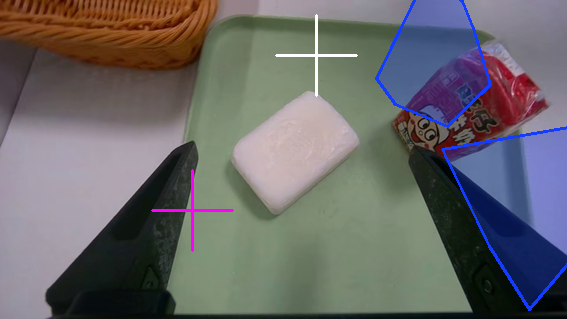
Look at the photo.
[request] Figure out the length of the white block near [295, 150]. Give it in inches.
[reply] 3.3 inches
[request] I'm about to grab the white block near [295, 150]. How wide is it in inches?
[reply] 2.4 inches
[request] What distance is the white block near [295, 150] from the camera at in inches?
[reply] 8.2 inches
